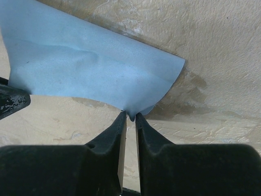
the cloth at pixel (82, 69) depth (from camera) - 129 mm
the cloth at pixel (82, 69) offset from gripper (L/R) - 40 mm to the left
